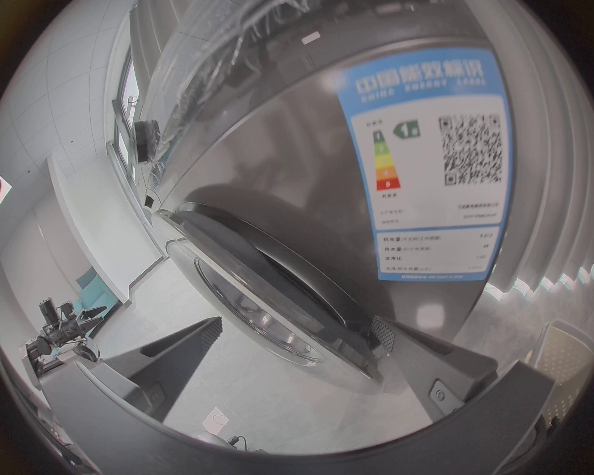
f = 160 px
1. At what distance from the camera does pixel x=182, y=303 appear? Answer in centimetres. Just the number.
129.1
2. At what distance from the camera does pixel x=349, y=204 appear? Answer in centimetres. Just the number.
7.6
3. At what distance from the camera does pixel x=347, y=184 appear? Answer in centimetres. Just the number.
7.0
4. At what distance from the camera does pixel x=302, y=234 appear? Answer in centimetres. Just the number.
10.2
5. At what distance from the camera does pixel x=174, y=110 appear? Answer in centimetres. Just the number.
8.0
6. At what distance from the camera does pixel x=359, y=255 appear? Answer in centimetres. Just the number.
9.1
